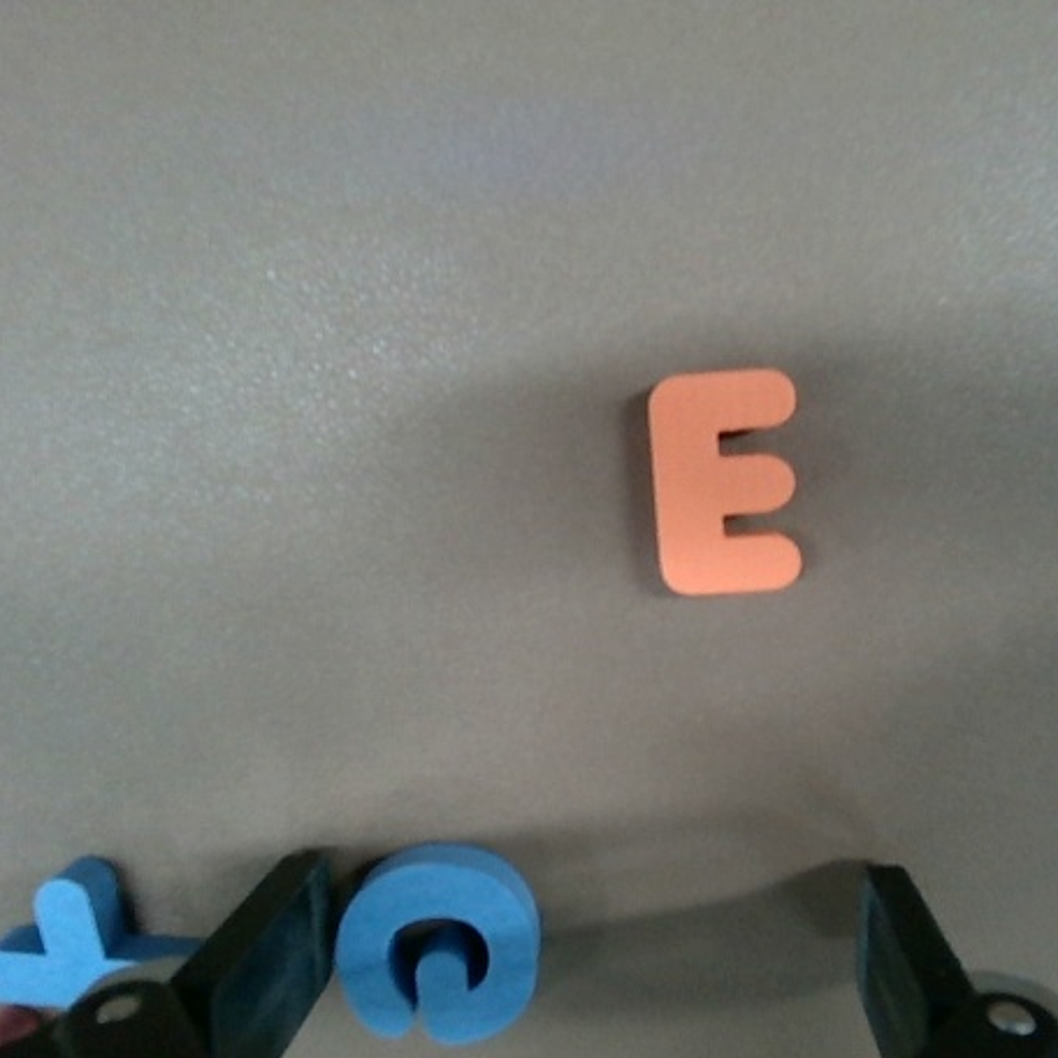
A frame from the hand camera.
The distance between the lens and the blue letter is 14.2 centimeters.
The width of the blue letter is 3.2 centimeters.
